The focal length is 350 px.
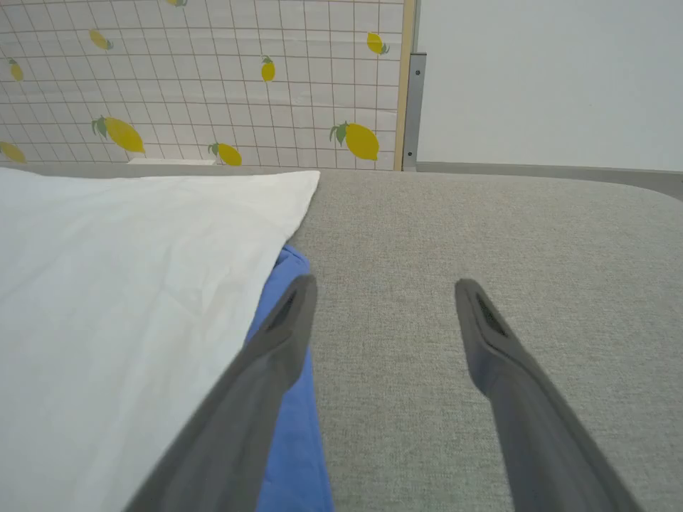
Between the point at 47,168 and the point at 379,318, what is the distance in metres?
1.153

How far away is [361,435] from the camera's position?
0.503 feet

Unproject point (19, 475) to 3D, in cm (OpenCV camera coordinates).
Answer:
(-13.3, 9.0, 14.8)

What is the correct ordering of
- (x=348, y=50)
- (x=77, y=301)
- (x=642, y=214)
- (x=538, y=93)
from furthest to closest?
1. (x=538, y=93)
2. (x=348, y=50)
3. (x=642, y=214)
4. (x=77, y=301)

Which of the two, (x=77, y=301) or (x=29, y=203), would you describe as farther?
(x=29, y=203)

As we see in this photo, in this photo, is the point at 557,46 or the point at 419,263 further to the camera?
the point at 557,46

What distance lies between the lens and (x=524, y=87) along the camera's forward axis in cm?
85.7

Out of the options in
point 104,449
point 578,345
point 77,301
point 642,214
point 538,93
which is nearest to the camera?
point 104,449

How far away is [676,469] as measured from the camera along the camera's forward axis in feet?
0.446

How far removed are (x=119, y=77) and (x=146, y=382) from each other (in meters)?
0.886

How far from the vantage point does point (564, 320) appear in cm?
19.9

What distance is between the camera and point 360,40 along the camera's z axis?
0.716m

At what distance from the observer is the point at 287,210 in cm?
29.2

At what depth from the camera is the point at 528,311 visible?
204 millimetres

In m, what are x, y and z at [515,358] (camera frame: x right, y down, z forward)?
(0.039, 0.023, 0.076)

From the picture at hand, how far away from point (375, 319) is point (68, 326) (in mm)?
171

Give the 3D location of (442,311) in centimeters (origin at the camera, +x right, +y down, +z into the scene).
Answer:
(6.0, 3.3, 20.4)

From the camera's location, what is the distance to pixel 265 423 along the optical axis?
0.240 ft

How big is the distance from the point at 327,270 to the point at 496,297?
0.110m

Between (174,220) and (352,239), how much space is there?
13.9 cm

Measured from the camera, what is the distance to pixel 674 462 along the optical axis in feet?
0.452

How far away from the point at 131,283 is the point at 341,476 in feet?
0.565

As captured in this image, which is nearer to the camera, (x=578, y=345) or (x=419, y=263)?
(x=578, y=345)
